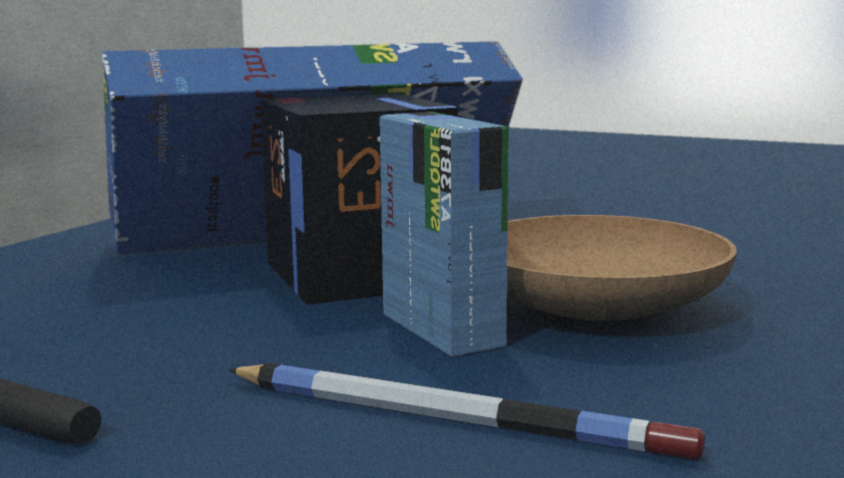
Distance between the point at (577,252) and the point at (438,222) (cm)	10.2
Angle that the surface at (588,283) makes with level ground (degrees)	84
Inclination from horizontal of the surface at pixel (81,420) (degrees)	90
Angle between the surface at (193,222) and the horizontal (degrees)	59
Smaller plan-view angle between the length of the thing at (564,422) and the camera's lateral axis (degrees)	23
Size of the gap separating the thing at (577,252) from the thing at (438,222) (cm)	0.5
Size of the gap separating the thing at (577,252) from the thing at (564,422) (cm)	6.1
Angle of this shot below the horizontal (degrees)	13
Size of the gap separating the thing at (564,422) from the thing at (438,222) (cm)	3.7
